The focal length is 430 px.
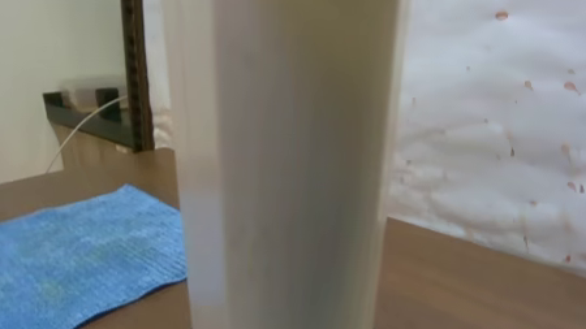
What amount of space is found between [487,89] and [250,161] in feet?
1.537

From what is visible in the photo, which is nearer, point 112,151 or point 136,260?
point 136,260

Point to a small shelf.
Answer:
[89,105]

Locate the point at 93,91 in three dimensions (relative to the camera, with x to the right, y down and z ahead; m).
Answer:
(-0.688, -0.250, 1.459)

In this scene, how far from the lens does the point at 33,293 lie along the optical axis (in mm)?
401

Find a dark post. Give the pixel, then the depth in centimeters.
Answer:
(129, 43), 94.5 centimeters

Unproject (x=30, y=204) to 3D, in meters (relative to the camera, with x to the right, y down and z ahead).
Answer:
(-0.393, 0.060, 0.622)

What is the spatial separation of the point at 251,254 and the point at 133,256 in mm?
457

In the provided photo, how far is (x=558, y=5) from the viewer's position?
40.8 cm

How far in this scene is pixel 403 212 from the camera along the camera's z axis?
55.8cm

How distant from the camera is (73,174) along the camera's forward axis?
750mm

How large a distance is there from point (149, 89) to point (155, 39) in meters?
0.114

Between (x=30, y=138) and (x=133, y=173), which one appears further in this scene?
(x=30, y=138)

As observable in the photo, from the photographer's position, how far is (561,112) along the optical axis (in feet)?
1.369

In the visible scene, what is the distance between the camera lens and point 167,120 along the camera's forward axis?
923mm

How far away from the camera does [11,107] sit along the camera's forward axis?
1.418 metres

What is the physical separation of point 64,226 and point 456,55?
0.522 meters

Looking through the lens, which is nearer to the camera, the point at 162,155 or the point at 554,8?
the point at 554,8

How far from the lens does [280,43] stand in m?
0.045
